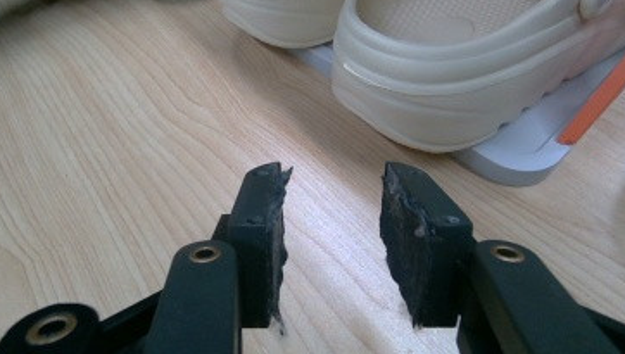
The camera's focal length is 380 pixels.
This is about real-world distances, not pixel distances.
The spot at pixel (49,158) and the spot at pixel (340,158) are one hundred seventy-one millimetres apart.
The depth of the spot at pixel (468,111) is one hundred fifty-four millimetres.
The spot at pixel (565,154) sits one hundred seventy-seven millimetres from the camera.
